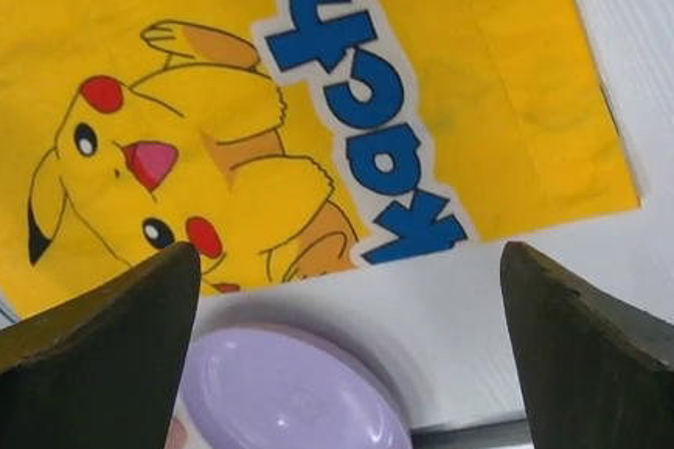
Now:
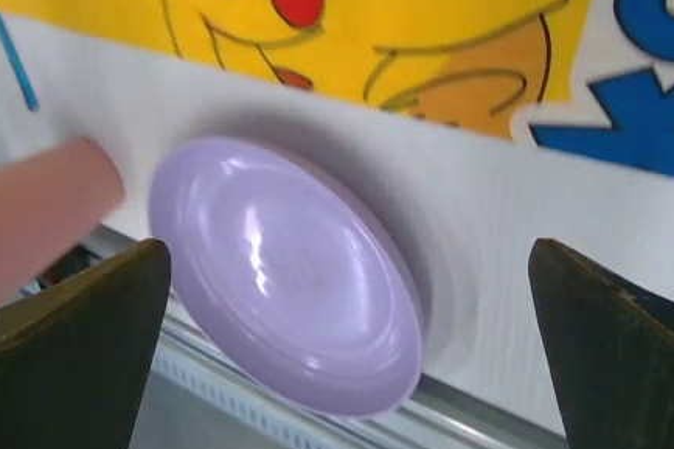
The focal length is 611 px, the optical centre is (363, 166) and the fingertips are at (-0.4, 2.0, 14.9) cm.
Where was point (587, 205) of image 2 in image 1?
[418, 280]
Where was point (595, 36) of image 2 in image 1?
[359, 198]
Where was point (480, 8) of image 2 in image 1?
[296, 210]
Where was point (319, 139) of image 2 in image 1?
[264, 310]
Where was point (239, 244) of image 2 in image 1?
[257, 404]
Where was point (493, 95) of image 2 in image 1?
[333, 248]
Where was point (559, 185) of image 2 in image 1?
[397, 280]
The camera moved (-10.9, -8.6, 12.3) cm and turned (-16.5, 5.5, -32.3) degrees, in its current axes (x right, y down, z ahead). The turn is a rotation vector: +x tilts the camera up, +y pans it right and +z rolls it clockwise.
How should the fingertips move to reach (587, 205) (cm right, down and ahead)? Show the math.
Match in image 1: (418, 280)
Lens distortion: small
Corrected for the turn = (418, 280) rotated by (16.5, -5.5, 32.3) degrees = (341, 107)
Parallax in x = 341 - 587 = -246 px
Pixels from centre = 341 - 363 = -22 px
Depth = (focal length * move right - pixels from centre * move ahead) / parallax = (611 * (-10.9) - (-22) * 12.3) / (-246) = (-6659.9 - (-270.6)) / (-246) = -6389.3 / (-246) = 26.0 cm
Right of the camera = (x - centre x) * depth / focal length = (587 - 363) * 26.0 / 611 = 9.5 cm
Down from the camera = (y - centre y) * depth / focal length = (205 - 166) * 26.0 / 611 = 1.7 cm
From the fingertips = (right, down, depth) - fingertips = (9.5, 1.7, 26.0) - (-0.4, 2.0, 14.9) = (9.9, -0.3, 11.1) cm
Would the fingertips close on that exact spot? no
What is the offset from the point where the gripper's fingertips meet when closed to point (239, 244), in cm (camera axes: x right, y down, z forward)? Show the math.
Match in image 1: (257, 404)
Lens distortion: small
Corrected for the turn = (257, 404) rotated by (16.5, -5.5, 32.3) degrees = (143, 124)
Parallax in y = 124 - 244 = -120 px
Pixels from centre = 124 - 166 = -42 px
Depth = (focal length * move down - pixels from centre * move ahead) / parallax = (611 * (-8.6) - (-42) * 12.3) / (-120) = (-5254.6 - (-516.6)) / (-120) = -4738 / (-120) = 39.5 cm
Right of the camera = (x - centre x) * depth / focal length = (239 - 363) * 39.5 / 611 = -8.0 cm
Down from the camera = (y - centre y) * depth / focal length = (244 - 166) * 39.5 / 611 = 5.0 cm
From the fingertips = (right, down, depth) - fingertips = (-8.0, 5.0, 39.5) - (-0.4, 2.0, 14.9) = (-7.6, 3.0, 24.6) cm
Would the fingertips close on that exact spot? no
